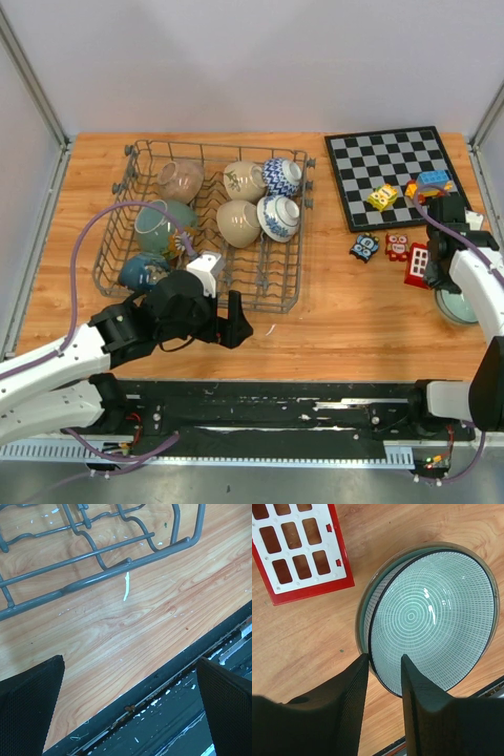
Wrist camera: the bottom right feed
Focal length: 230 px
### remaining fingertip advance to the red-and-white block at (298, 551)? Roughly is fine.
6 centimeters.

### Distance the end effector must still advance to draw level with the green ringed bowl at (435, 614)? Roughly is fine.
4 centimeters.

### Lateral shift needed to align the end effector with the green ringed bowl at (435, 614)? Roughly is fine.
Right by 4 centimeters.

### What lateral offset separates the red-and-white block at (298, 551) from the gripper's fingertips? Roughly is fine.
Left by 6 centimeters.

